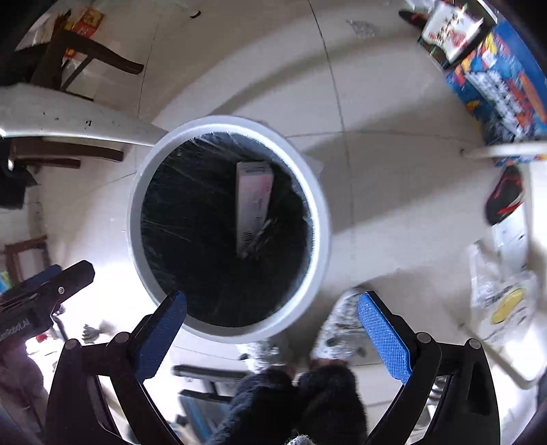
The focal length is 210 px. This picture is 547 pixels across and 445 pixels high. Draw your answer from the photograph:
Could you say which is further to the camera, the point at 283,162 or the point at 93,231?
the point at 93,231

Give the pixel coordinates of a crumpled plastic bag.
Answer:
(503,301)

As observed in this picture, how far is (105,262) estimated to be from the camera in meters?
0.64

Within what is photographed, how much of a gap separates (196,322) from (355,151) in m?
0.43

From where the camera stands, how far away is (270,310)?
0.755 ft

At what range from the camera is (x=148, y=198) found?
240 millimetres

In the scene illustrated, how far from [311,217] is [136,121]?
0.38 meters

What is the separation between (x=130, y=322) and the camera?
0.66m

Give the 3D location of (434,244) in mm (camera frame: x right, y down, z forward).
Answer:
(379, 26, 386)

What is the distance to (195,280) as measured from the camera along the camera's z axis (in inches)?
11.81

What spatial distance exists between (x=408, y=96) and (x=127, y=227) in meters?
0.61

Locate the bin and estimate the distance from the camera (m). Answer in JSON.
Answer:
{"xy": [321, 219], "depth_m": 0.175}

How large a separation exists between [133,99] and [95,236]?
0.55 meters

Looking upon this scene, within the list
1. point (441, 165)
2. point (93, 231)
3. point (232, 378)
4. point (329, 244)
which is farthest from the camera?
point (93, 231)

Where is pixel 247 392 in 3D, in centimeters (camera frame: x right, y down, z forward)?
(-5.2, 33.4, 35.3)

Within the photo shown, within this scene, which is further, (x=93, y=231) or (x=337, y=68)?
(x=93, y=231)

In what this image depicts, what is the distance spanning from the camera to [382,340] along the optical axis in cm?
7.9

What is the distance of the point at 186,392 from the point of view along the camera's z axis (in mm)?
556

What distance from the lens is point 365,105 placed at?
1.231 feet
